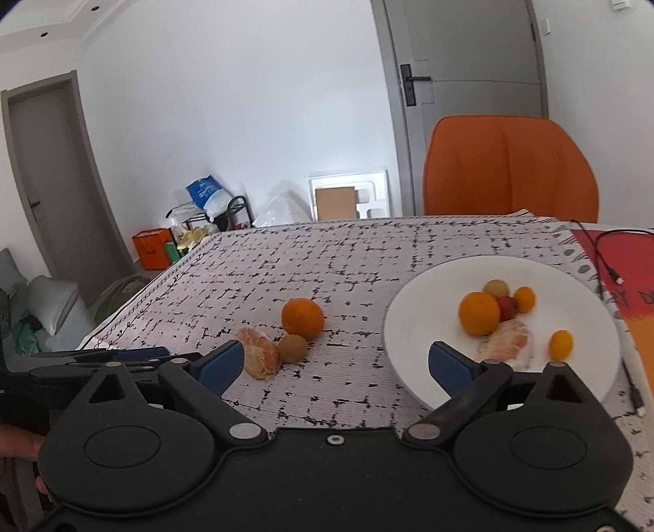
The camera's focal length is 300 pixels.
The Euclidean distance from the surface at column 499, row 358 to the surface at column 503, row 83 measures 1.64 metres.
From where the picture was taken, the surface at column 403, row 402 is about 0.22 metres away.
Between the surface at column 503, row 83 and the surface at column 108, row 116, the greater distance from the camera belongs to the surface at column 108, row 116.
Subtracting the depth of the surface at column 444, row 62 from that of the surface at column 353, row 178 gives 0.47 metres.
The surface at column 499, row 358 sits 0.20 metres from the camera.
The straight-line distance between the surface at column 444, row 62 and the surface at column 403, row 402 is 1.65 metres.
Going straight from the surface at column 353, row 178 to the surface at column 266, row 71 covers 0.85 metres.
